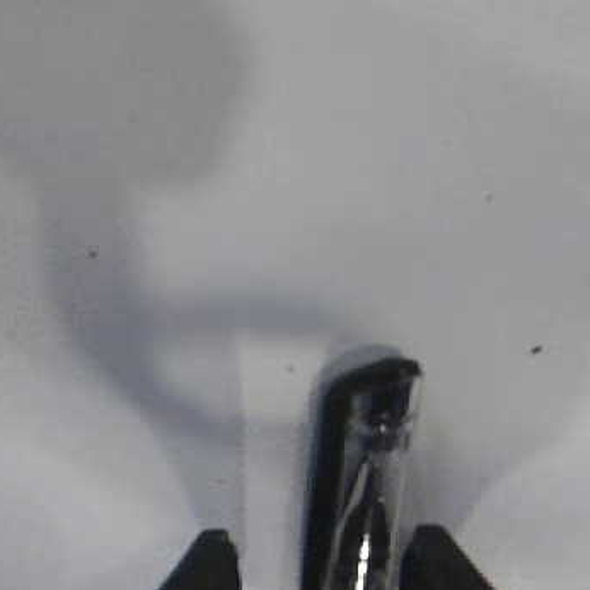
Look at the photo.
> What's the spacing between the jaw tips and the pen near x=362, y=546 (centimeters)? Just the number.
0.8
